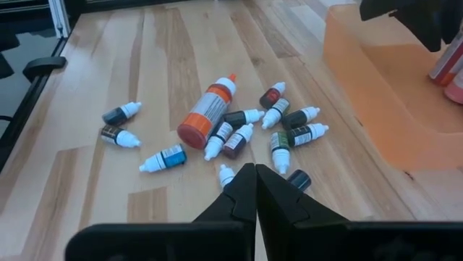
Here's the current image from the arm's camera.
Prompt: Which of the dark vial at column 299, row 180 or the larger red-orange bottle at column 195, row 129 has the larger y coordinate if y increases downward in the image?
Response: The dark vial.

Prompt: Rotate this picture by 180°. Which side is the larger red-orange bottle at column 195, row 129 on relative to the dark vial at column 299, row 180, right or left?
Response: Right.

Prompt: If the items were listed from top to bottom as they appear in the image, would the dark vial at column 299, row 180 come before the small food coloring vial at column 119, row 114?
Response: No.

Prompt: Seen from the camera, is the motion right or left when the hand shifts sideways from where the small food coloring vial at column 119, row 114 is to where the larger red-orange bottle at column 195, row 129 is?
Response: Right.

